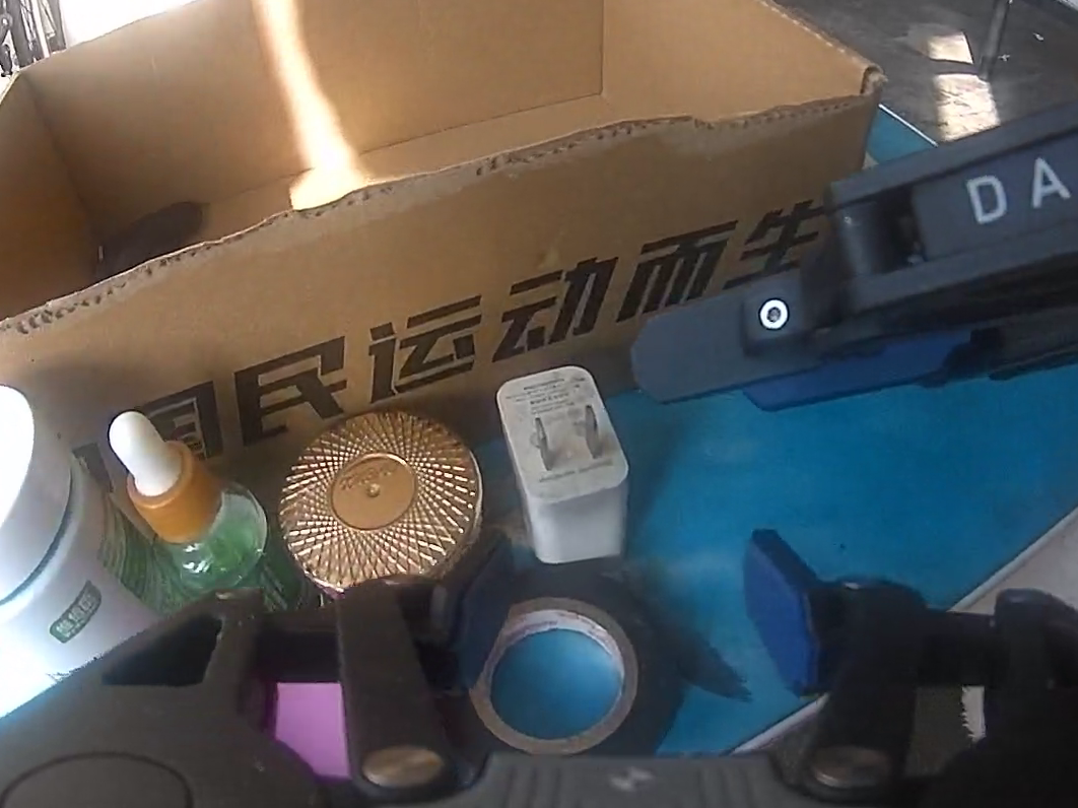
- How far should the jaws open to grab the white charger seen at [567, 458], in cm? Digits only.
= 3.0
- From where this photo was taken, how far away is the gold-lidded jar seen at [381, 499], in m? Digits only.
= 0.197
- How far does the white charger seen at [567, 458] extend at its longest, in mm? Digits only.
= 57
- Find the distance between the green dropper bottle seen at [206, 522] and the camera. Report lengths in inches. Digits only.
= 6.4
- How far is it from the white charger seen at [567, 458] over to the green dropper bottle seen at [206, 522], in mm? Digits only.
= 97
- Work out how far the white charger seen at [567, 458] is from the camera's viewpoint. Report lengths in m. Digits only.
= 0.204
